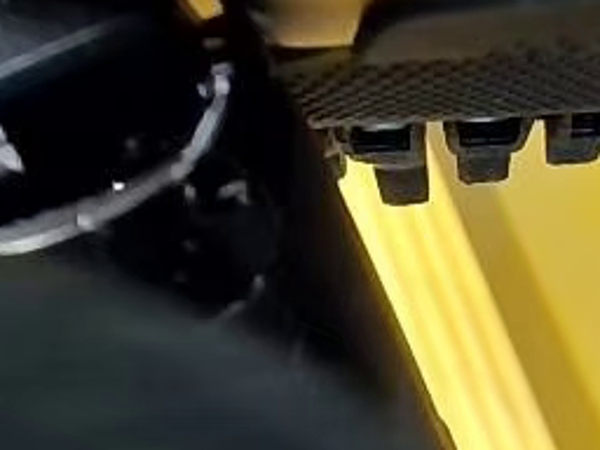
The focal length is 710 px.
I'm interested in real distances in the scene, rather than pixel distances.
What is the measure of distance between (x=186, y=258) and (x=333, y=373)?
13mm

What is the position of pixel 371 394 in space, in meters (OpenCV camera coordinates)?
(0.005, 0.013, 0.052)

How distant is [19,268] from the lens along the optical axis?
51 mm

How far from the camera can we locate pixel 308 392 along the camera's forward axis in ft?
0.16

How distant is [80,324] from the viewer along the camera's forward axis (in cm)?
5.0

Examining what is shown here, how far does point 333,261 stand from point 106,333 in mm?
17

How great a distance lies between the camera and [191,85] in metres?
0.05

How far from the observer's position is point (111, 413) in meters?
0.05

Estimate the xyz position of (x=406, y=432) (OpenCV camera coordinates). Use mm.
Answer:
(8, 16, 53)

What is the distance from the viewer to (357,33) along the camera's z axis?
0.06 metres

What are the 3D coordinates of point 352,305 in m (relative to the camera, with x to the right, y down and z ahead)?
(0.004, 0.006, 0.055)

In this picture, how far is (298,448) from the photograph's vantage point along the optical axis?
0.05m

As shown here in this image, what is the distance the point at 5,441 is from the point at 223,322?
0.01m

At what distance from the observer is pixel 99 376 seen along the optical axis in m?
0.05

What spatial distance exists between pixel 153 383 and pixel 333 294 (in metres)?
0.01

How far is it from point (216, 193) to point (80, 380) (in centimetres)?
1.5

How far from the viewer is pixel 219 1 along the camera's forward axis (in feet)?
0.18
